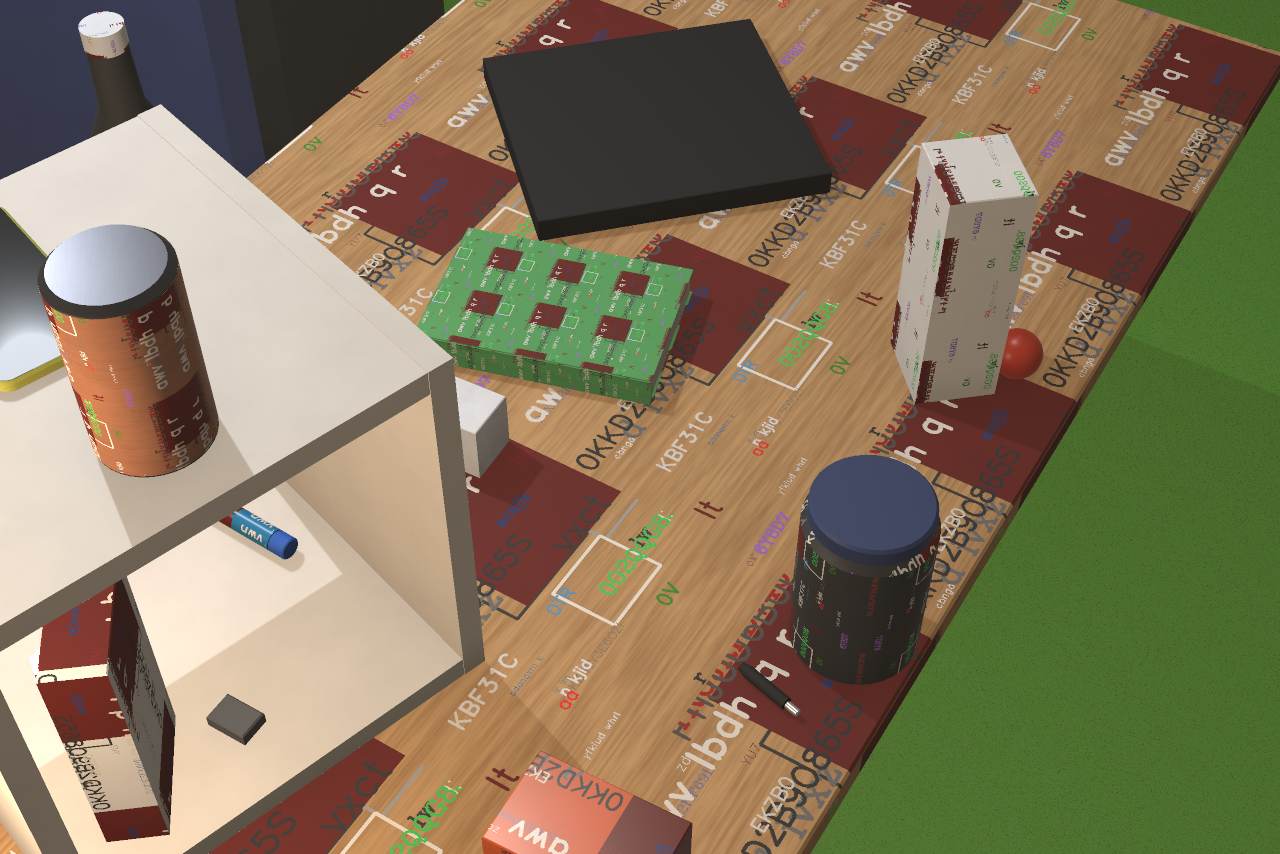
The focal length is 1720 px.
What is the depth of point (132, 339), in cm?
82.1
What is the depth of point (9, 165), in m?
2.58
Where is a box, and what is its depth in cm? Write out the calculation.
Location: (651, 129)
Edge pixels: (509, 149), (794, 102)
Size in pixels = √((794 − 509)² + (149 − 102)²) = 289 px
Real size ≈ 26.2 cm
Distance from the camera = focal length × real size / size in pixels = 1720 × 26.2 / 289 = 155.9 cm
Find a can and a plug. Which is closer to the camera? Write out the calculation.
Can: pixel (130, 348), depth ≈ 82.5 cm
Plug: pixel (768, 688), depth ≈ 114.5 cm
Comparison: 82.5 < 114.5
Closer: can
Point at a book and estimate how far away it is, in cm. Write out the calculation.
Location: (558, 314)
Edge pixels: (436, 289), (674, 337)
Size in pixels = √((674 − 436)² + (337 − 289)²) = 243 px
Real size ≈ 19.6 cm
Distance from the camera = focal length × real size / size in pixels = 1720 × 19.6 / 243 = 138.7 cm
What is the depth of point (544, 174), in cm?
148.4
